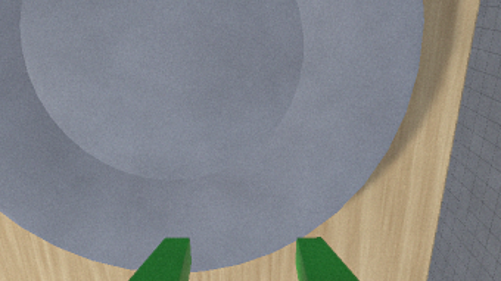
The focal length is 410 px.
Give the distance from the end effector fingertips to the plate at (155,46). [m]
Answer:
0.124 metres
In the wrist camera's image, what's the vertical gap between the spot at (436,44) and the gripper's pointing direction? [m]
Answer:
Up 0.041 metres
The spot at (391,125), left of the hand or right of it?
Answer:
Right
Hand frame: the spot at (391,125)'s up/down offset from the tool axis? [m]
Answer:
Up 0.005 metres
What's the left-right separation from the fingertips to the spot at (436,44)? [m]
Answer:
Right 0.098 metres
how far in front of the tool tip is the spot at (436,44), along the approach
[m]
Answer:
0.114 metres
